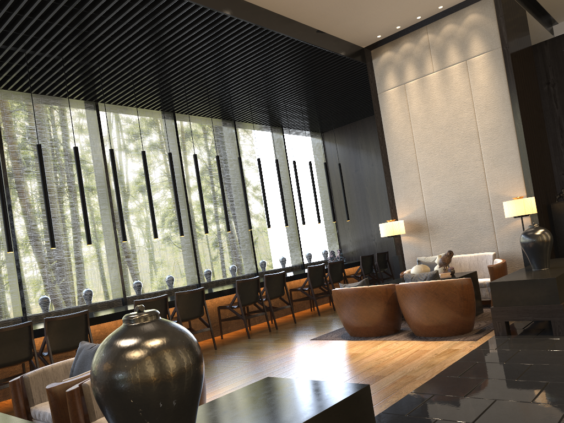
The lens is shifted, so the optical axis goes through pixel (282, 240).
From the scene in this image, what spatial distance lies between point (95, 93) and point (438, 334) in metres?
5.99

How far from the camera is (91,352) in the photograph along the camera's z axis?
10.8 ft

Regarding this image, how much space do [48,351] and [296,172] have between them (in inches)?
227

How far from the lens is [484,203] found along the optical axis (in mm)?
6849

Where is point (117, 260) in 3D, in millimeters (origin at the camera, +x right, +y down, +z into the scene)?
(-2599, 323, 7708)

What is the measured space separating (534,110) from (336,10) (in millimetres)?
3177

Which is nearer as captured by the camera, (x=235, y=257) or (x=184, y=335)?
(x=184, y=335)

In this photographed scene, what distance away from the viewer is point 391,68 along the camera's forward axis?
7620mm

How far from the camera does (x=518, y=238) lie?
21.6 ft

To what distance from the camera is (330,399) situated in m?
1.86

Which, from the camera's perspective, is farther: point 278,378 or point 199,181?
point 199,181

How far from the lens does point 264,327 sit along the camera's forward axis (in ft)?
24.8

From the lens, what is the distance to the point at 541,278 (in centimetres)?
437

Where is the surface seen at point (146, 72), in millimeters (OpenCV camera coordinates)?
(-1946, -2417, 7017)

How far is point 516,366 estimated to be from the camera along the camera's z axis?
361 centimetres

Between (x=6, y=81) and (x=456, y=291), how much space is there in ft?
20.5

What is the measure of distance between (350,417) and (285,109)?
8584 mm

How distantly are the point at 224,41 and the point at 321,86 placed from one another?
8.98ft

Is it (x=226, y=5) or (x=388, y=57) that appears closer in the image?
(x=226, y=5)

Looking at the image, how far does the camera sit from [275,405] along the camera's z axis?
1884 mm

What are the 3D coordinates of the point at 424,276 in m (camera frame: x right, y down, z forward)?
(1.44, 0.37, 4.94)

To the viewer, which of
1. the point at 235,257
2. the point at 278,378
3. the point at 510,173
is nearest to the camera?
the point at 278,378

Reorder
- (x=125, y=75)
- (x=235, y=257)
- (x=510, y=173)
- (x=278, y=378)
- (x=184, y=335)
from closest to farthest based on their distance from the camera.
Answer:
1. (x=184, y=335)
2. (x=278, y=378)
3. (x=510, y=173)
4. (x=125, y=75)
5. (x=235, y=257)
